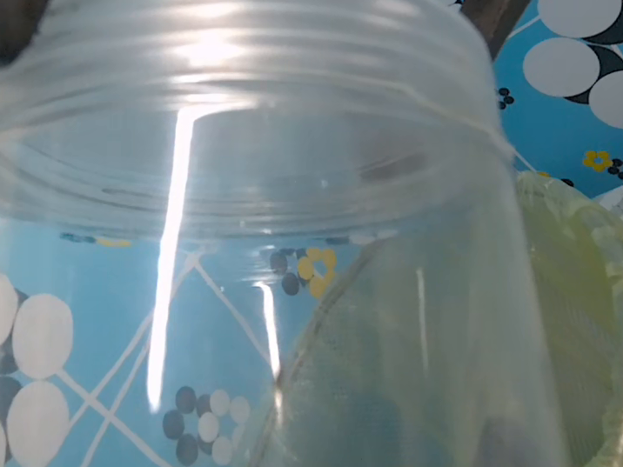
Distance of the point at (103, 429) from the lens?
Answer:
around 6.2 centimeters
Distance of the point at (577, 35) from the lens?
Answer:
around 68.2 centimeters
Distance of the point at (604, 0) from the lens?
Answer:
around 64.4 centimeters
Distance of the point at (18, 56) from the lens?
Answer:
around 5.7 centimeters
What distance is there between the point at (103, 429) and the point at (18, 56)?
Answer:
around 3.8 centimeters
